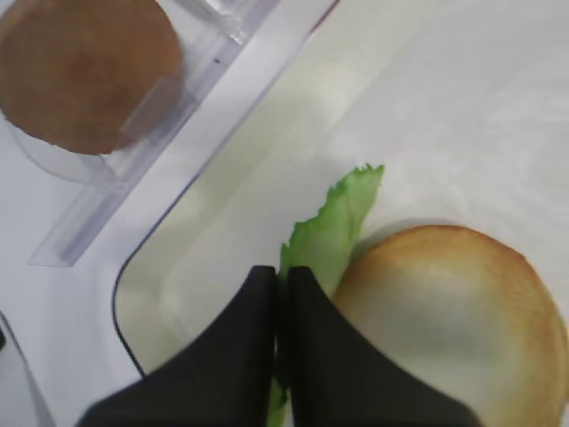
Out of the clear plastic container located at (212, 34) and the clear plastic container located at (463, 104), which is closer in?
clear plastic container located at (463, 104)
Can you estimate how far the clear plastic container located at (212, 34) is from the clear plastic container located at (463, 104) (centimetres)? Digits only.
15.5
